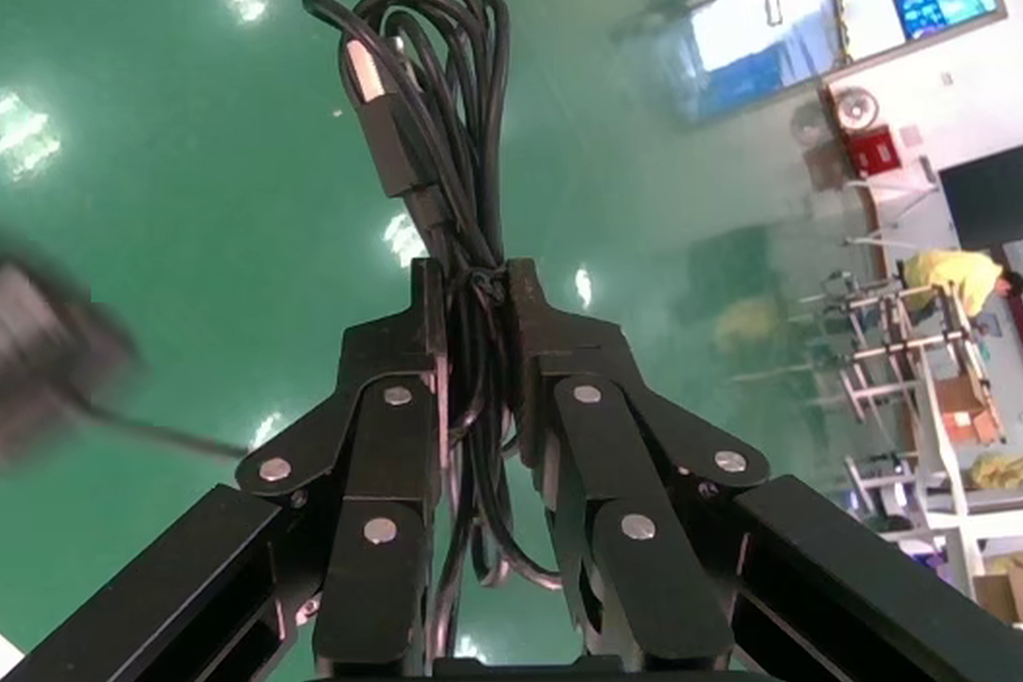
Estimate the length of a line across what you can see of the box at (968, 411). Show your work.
Physical size ≈ 28.0 cm
Endpoints: (959, 377), (977, 442)
Size in pixels = sqrt((977 - 959)^2 + (442 - 377)^2) = 67 px
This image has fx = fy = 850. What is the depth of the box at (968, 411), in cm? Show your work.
Distance from the camera = focal length * physical size / size in pixels = 850 * 28.0 / 67 = 355.2 cm
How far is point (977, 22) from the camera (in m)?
4.205
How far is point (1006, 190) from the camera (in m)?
4.002
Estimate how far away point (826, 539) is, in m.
0.088
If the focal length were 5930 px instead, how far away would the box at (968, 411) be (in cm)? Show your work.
Distance from the camera = focal length * physical size / size in pixels = 5930 * 28.0 / 67 = 2478.2 cm
